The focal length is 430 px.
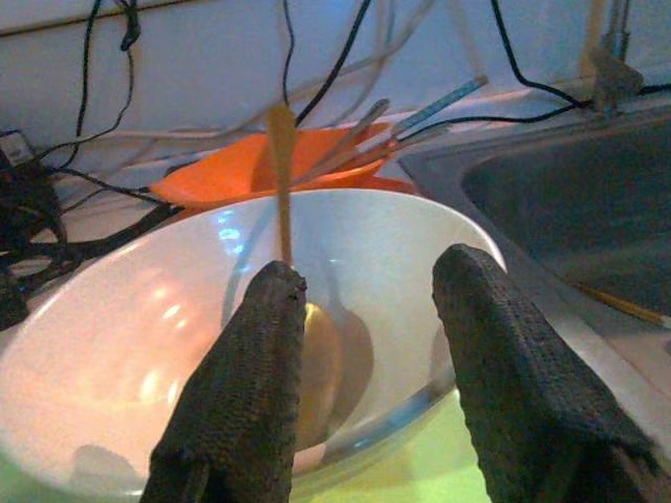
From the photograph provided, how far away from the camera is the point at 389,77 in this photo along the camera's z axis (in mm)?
508

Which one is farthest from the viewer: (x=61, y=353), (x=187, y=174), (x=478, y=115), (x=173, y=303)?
(x=478, y=115)

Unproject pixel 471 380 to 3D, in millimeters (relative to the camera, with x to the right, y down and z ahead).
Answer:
(24, 23, 78)

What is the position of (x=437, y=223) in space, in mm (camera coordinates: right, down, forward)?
(41, -13, 177)

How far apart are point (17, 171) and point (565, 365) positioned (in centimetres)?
55.3

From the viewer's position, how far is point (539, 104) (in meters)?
0.524

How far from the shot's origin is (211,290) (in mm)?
198

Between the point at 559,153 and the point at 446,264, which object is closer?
the point at 446,264

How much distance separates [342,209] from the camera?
0.203 meters

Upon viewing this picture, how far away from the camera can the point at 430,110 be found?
337mm

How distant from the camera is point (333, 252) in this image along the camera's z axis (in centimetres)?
20.4

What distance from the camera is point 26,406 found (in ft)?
0.404

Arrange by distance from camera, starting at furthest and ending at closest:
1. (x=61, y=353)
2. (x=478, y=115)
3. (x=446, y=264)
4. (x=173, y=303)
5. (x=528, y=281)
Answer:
(x=478, y=115), (x=528, y=281), (x=173, y=303), (x=61, y=353), (x=446, y=264)

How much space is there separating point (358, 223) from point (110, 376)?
12.0cm

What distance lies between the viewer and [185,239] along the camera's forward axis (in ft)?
0.641

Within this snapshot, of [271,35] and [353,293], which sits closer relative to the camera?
[353,293]

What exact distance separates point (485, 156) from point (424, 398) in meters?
0.414

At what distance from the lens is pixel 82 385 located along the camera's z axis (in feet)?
0.487

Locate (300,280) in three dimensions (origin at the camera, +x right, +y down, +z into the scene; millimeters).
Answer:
(-9, 6, 98)

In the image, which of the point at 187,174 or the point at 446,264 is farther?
the point at 187,174

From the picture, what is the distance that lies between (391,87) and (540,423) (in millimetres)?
511

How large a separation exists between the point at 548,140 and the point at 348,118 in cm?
23.3

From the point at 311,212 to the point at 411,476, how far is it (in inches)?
4.74
